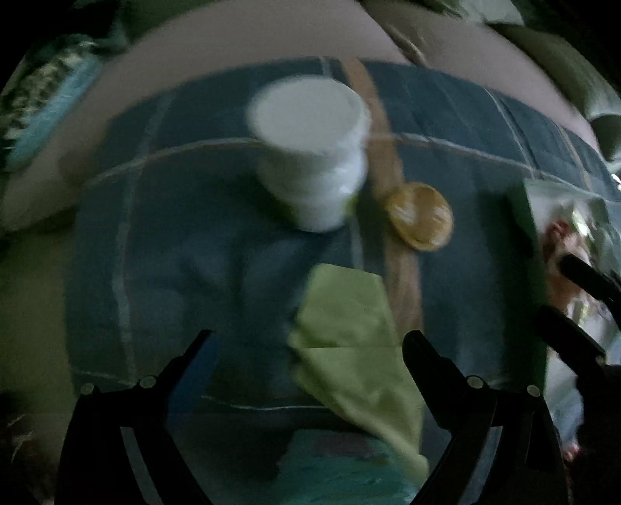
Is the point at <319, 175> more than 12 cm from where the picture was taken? No
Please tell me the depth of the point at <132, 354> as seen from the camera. The point at <132, 354> sits about 15.4 cm away.
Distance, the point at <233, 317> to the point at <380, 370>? That's roughly 10.9 cm.
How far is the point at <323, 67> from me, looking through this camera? The camera is 19.9 cm from the point at <323, 67>.
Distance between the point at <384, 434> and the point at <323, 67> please approx 35.6 cm
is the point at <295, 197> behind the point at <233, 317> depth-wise No
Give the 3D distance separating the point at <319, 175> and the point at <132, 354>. It's about 20.2 cm.
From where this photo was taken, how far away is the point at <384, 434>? About 13.7 cm from the camera.
